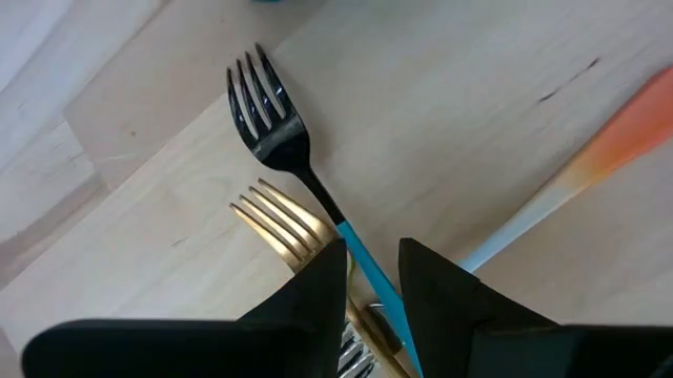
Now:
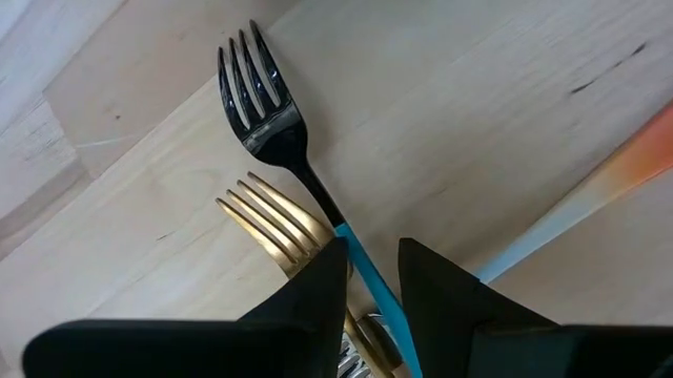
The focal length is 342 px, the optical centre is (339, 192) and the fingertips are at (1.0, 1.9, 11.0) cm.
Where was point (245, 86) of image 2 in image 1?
[253, 102]
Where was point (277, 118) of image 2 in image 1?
[282, 129]
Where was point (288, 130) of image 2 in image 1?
[293, 140]
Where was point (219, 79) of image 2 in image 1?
[228, 96]
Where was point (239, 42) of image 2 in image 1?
[246, 63]
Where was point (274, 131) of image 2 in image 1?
[280, 141]
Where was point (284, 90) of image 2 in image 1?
[288, 104]
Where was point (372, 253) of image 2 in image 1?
[372, 249]
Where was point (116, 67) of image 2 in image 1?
[132, 89]
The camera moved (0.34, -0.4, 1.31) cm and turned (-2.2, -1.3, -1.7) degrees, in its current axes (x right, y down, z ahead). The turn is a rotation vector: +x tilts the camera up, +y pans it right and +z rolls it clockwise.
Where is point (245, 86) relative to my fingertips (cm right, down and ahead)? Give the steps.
Match in image 1: (253, 102)
Lens distortion: small
Without the rotation = (253, 102) rotated by (2.2, 1.3, 1.7) degrees = (263, 86)
Parallax in x = 263 − 245 = 18 px
Pixels from centre = 263 − 339 = -76 px
Depth = (focal length × move right − pixels from centre × move ahead) / parallax = (342 × 0.34 − (-76) × 1.31) / 18 = (116.28 − (-99.56)) / 18 = 215.84 / 18 = 12.0 cm
Right of the camera = (x − centre x) × depth / focal length = (245 − 339) × 12.0 / 342 = -3.3 cm
Down from the camera = (y − centre y) × depth / focal length = (86 − 192) × 12.0 / 342 = -3.7 cm
Offset = (right, down, depth) − fingertips = (-3.3, -3.7, 12.0) − (1.0, 1.9, 11.0) = (-4.3, -5.6, 1.0) cm
Between the fingers? no
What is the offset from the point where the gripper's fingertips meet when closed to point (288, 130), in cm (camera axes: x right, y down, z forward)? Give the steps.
Match in image 1: (293, 140)
Lens distortion: small
Without the rotation = (293, 140) rotated by (2.2, 1.3, 1.7) degrees = (302, 125)
Parallax in x = 302 − 288 = 14 px
Pixels from centre = 302 − 339 = -37 px
Depth = (focal length × move right − pixels from centre × move ahead) / parallax = (342 × 0.34 − (-37) × 1.31) / 14 = (116.28 − (-48.47)) / 14 = 164.75 / 14 = 11.8 cm
Right of the camera = (x − centre x) × depth / focal length = (288 − 339) × 11.8 / 342 = -1.8 cm
Down from the camera = (y − centre y) × depth / focal length = (130 − 192) × 11.8 / 342 = -2.1 cm
Offset = (right, down, depth) − fingertips = (-1.8, -2.1, 11.8) − (1.0, 1.9, 11.0) = (-2.8, -4.0, 0.8) cm
Between the fingers? no
